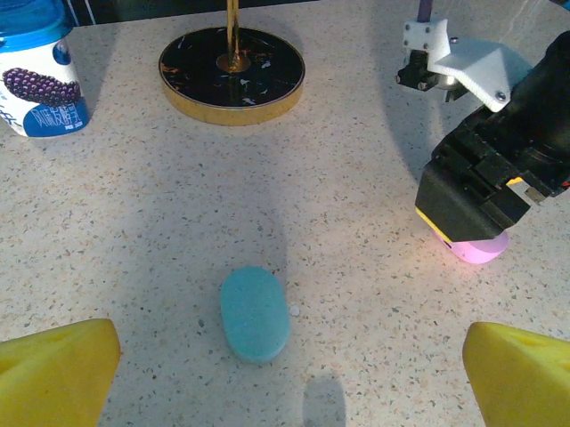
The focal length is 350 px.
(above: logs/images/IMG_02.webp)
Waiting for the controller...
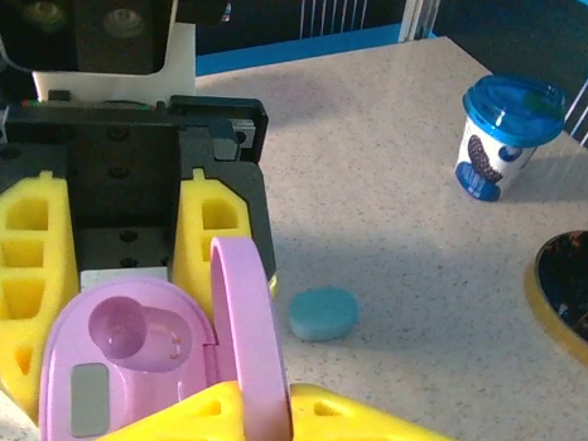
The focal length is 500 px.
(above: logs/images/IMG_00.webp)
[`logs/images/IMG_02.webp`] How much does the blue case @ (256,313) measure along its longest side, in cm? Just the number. 6.0
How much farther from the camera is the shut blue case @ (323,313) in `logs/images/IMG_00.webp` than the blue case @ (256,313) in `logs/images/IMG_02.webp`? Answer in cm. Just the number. 19.8
